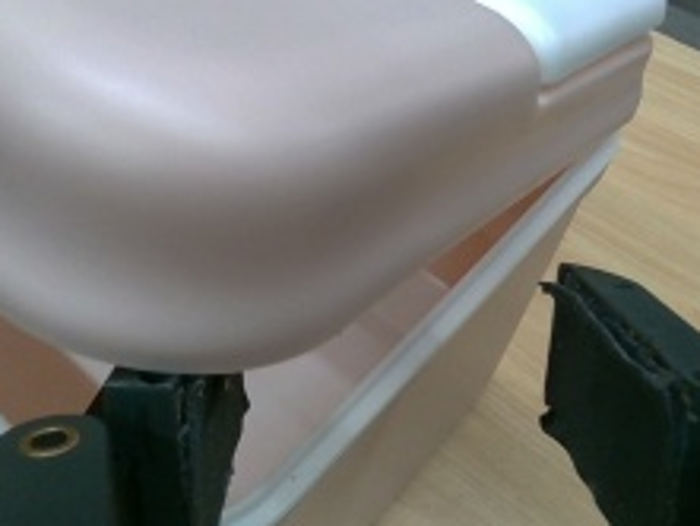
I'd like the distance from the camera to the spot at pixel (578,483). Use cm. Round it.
Approximately 24 cm.
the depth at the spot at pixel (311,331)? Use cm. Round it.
Approximately 8 cm.
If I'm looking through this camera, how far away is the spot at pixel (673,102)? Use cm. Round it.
Approximately 38 cm.
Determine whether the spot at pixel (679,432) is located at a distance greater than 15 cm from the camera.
No.
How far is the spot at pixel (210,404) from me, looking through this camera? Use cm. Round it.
Approximately 8 cm.
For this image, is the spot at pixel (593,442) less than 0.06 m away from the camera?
No.
